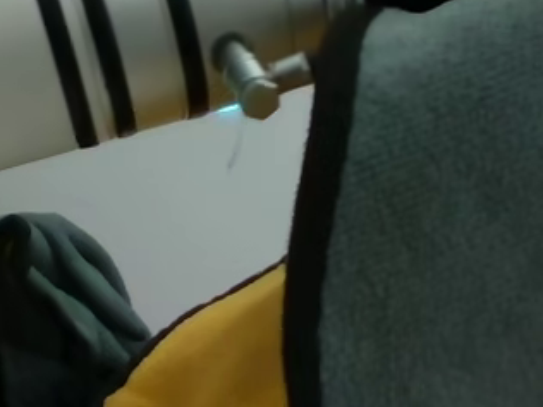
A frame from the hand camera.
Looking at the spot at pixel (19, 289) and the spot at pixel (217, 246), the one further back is the spot at pixel (217, 246).
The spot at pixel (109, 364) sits 58 centimetres from the camera.
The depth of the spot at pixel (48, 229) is 59 centimetres.
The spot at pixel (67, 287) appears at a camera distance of 59 centimetres.
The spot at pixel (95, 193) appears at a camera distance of 75 centimetres.
